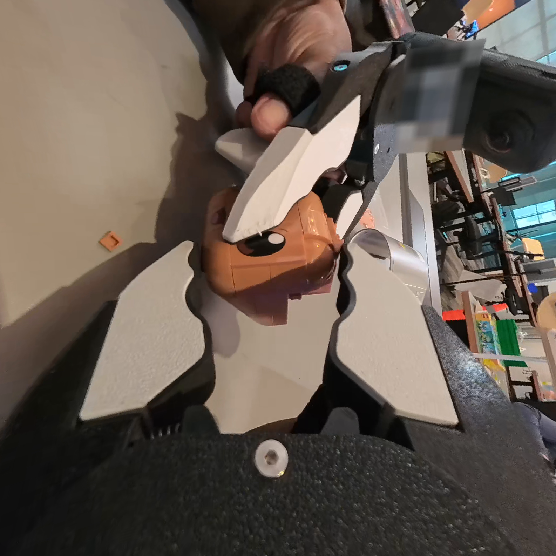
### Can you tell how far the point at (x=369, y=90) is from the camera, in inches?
Roughly 5.3 inches.

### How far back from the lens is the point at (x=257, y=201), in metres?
The camera is 0.115 metres from the point at (x=257, y=201).

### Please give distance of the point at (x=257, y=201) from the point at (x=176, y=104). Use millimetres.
My estimate is 127 millimetres.

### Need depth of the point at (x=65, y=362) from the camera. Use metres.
Roughly 0.070 metres.

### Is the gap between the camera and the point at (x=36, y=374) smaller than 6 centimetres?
nope

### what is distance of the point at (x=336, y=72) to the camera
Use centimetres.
Around 11.8 centimetres.

